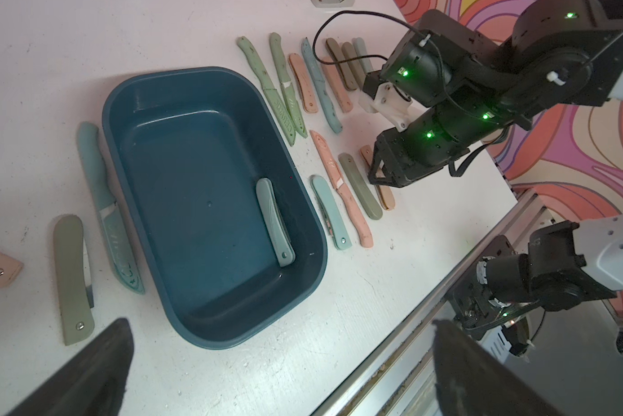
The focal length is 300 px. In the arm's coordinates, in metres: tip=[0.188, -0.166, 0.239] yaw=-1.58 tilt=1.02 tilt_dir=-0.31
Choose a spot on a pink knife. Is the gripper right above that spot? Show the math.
Pink knife: at (332, 170)
Going straight down, the gripper lands at: (184, 333)
Error right in the picture: about 0.185 m
Error up in the picture: about 0.188 m
Picture right, in the arm's axes = (cos(yaw), sin(yaw)) = (cos(-1.58), sin(-1.58)) = (-0.009, -1.000)
Picture up, in the arm's axes = (-sin(yaw), cos(yaw)) = (1.000, -0.009)
Move = error right * picture right + error up * picture up = 0.185 * (-0.009, -1.000) + 0.188 * (1.000, -0.009) = (0.186, -0.187) m
Target = tip + move = (0.188, -0.166) + (0.186, -0.187) = (0.374, -0.353) m
Length of the move = sqrt(0.186^2 + (-0.187)^2) = 0.264 m
Lined up (within 0.02 m)? 0.264 >= 0.02, so no
